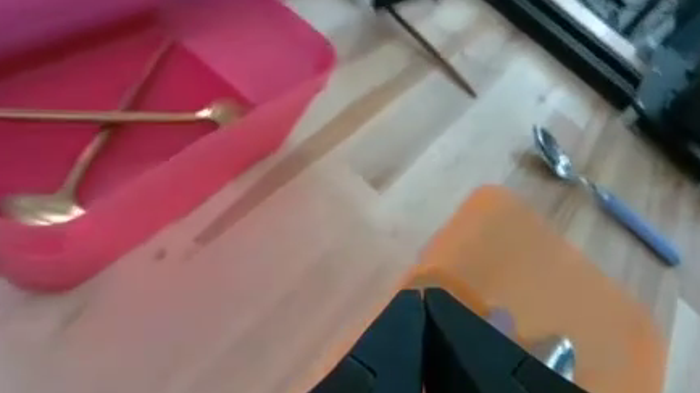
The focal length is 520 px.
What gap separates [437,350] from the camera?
0.082 metres

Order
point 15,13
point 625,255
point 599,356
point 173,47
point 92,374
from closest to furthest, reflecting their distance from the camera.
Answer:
point 92,374
point 15,13
point 599,356
point 173,47
point 625,255

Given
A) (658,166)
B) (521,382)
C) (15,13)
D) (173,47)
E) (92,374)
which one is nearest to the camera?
(521,382)

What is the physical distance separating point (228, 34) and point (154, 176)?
5.89 inches

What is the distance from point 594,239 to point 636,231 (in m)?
0.051

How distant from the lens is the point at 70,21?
0.927 ft

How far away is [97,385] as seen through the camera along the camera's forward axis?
20.8 cm

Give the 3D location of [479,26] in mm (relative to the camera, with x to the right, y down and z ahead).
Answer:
(131, -170, 525)

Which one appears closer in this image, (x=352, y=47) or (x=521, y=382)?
(x=521, y=382)

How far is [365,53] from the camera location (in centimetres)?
41.7

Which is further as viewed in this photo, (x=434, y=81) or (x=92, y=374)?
(x=434, y=81)

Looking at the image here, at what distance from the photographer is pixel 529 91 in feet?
1.608

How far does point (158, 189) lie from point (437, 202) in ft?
0.629

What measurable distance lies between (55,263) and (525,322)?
240 mm

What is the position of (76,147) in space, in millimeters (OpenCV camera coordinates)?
(-135, -24, 267)

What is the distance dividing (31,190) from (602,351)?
11.73 inches

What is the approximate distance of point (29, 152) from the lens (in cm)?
25.5

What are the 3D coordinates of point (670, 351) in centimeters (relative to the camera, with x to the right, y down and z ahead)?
(22.7, 11.0, 35.0)

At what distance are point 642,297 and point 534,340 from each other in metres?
0.138

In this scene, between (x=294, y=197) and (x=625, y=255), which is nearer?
(x=294, y=197)

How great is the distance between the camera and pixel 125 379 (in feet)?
0.701

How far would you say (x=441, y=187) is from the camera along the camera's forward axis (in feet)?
1.175

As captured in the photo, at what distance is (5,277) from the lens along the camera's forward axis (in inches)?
8.64
